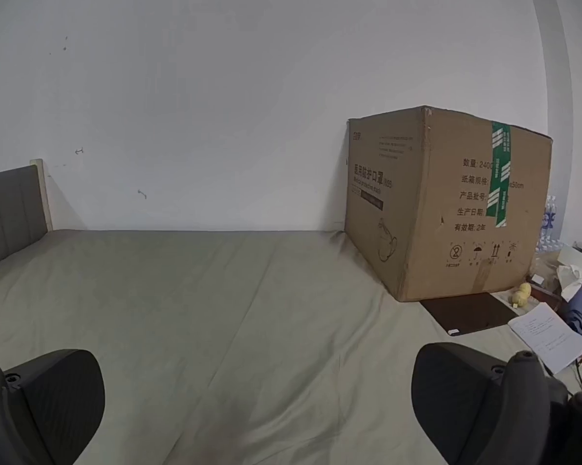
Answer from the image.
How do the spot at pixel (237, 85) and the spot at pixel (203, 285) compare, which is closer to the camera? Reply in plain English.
The spot at pixel (203, 285) is nearer.
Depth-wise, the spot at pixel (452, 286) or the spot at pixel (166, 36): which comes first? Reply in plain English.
The spot at pixel (452, 286) is nearer.
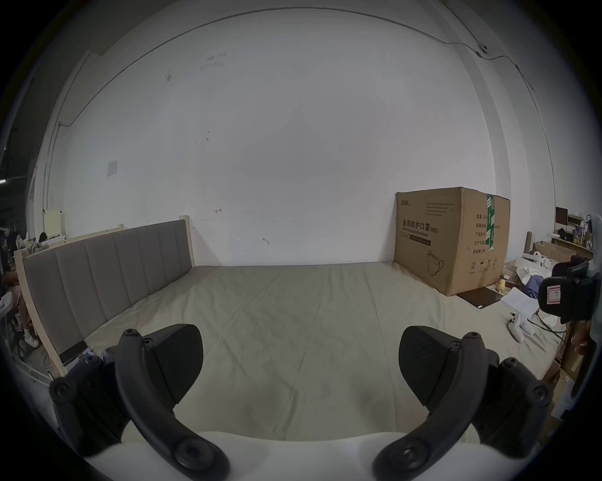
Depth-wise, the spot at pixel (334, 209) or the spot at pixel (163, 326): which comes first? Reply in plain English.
The spot at pixel (163, 326) is nearer.
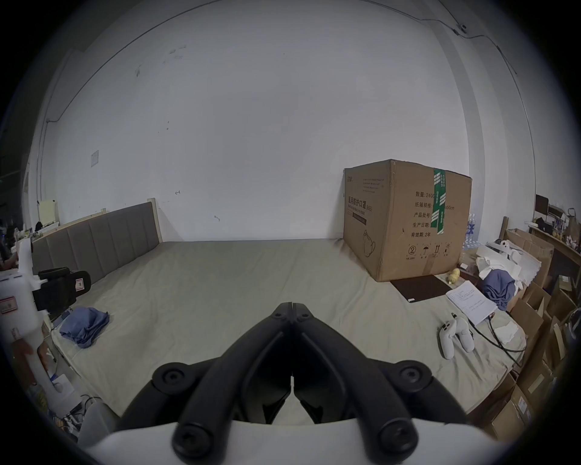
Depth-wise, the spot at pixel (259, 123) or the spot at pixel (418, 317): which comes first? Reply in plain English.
The spot at pixel (418, 317) is nearer.
